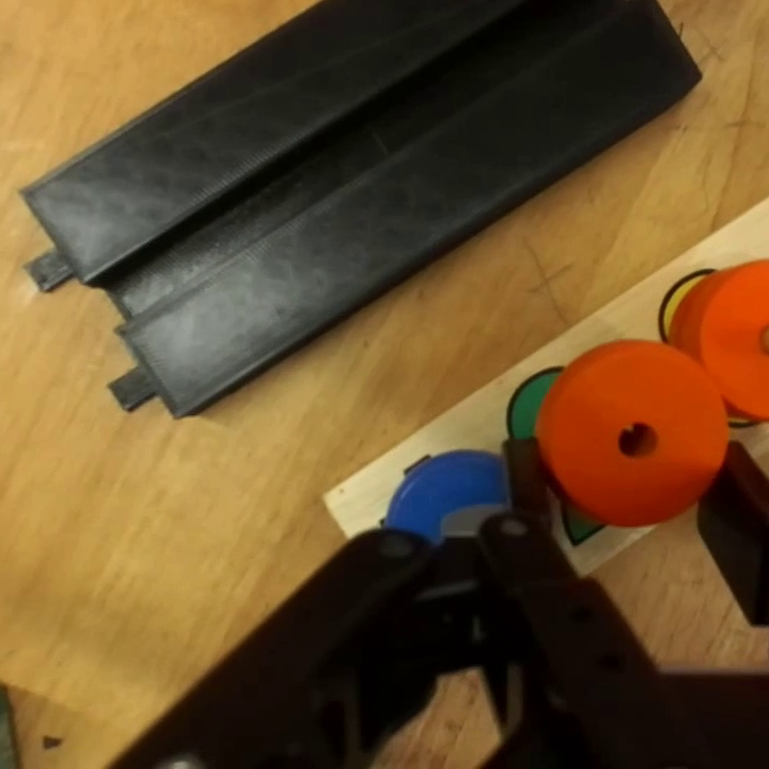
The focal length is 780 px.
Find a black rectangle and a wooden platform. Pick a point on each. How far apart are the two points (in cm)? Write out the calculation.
Black rectangle: pixel (207, 140), depth ≈ 17.9 cm
Wooden platform: pixel (763, 236), depth ≈ 19.4 cm
Offset across the image ≈ 13.3 cm
Depth offset = 19.4 - 17.9 = 1.5 cm
Total distance = √(offset across the image² + depth offset²) = √(13.3² + 1.5²) = 13.4 cm
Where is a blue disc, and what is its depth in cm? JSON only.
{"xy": [454, 482], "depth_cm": 17.0}
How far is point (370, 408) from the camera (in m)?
0.20
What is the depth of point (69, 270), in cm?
18.9
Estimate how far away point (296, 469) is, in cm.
19.7
